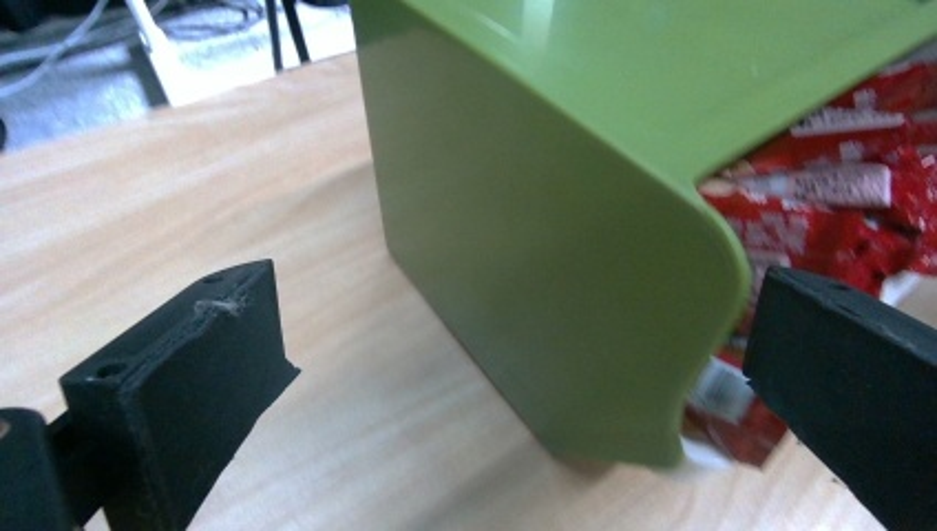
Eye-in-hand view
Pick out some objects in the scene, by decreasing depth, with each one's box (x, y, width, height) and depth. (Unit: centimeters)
- white cable: [126, 0, 42, 53]; 140.5 cm
- red candy wrapper: [723, 108, 214, 69]; 13.4 cm
- red candy wrapper: [734, 164, 170, 44]; 13.0 cm
- red candy wrapper: [831, 62, 106, 51]; 12.9 cm
- red candy wrapper: [701, 181, 212, 115]; 11.9 cm
- green box: [354, 0, 583, 467]; 10.2 cm

